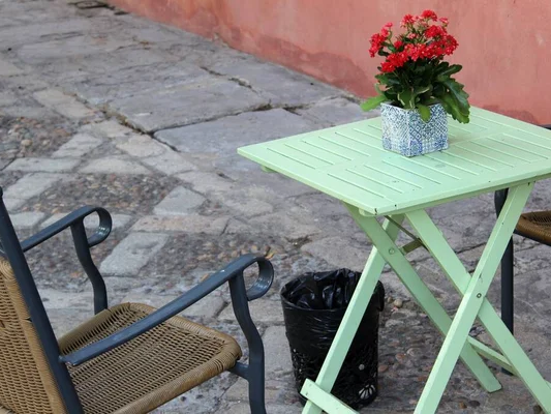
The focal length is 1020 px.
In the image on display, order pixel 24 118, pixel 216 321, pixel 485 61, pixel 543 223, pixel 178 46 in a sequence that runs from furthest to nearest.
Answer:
pixel 178 46 → pixel 24 118 → pixel 485 61 → pixel 216 321 → pixel 543 223

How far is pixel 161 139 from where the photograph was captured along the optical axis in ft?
18.6

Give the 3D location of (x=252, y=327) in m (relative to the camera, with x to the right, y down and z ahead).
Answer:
(-0.05, 0.29, 2.43)

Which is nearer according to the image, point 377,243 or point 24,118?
point 377,243

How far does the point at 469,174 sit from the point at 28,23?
7.10m

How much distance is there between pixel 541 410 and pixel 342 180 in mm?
1002

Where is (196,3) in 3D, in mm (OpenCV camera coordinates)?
(-607, -1570, 7902)

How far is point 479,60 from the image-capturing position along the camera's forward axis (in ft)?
17.2

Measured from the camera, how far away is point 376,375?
10.1 ft

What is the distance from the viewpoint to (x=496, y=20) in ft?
16.7

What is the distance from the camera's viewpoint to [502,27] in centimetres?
506

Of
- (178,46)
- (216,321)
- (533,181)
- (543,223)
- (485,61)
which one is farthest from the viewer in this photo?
(178,46)

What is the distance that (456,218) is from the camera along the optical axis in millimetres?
4380

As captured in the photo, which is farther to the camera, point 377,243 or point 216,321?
point 216,321

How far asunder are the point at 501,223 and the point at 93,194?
274 cm

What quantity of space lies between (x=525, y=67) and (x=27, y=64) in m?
3.98

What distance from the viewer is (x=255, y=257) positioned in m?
2.40

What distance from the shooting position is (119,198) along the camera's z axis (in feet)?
15.9

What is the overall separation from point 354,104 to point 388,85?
3420mm

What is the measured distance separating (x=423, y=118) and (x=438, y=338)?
1.03 m

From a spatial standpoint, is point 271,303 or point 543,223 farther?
point 271,303

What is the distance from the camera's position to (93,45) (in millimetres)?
8006

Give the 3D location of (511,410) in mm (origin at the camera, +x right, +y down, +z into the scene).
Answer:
(689, 594, 2995)
